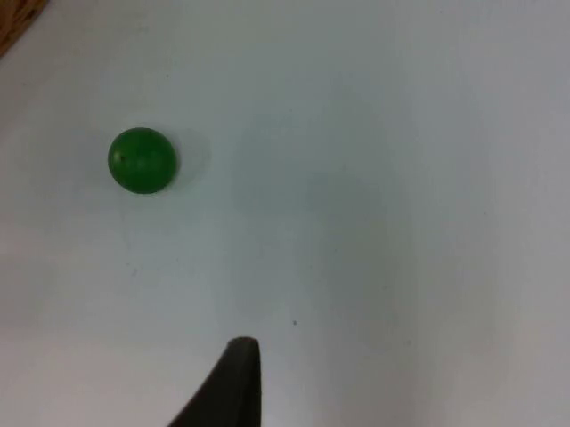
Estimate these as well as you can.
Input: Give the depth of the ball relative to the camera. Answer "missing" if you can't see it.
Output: 352 mm
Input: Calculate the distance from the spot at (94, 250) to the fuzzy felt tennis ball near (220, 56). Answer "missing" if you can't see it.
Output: missing
